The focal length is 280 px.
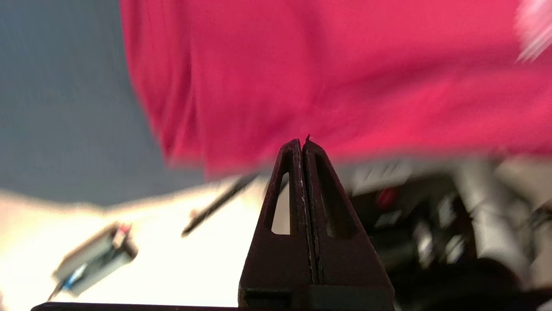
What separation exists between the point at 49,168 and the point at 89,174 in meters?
0.026

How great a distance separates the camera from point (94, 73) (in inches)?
6.37

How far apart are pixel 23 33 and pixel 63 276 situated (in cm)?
90.3

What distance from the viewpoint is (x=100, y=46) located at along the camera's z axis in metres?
0.156

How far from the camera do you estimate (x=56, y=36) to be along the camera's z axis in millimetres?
155

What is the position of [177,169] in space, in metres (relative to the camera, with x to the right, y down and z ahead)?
(-0.072, 0.007, 0.205)

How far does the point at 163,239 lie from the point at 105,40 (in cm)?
76.7

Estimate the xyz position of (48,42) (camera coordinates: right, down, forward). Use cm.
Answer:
(-12.8, -6.5, 15.6)

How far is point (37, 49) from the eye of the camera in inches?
6.20

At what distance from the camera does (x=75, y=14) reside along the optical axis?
15.1 cm

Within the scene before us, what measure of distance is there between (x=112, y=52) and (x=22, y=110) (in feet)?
0.241

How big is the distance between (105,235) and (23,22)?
0.768m

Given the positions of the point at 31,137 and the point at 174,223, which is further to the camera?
the point at 174,223

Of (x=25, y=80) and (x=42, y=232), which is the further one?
(x=42, y=232)

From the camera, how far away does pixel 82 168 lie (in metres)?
0.193

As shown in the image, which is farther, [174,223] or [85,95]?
[174,223]

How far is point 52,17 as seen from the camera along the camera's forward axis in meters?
0.152

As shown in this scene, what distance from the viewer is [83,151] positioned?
0.186 metres

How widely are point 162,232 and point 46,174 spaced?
26.44 inches

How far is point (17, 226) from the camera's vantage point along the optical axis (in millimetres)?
757

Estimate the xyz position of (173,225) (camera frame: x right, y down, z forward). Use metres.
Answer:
(-0.297, 0.189, 0.806)
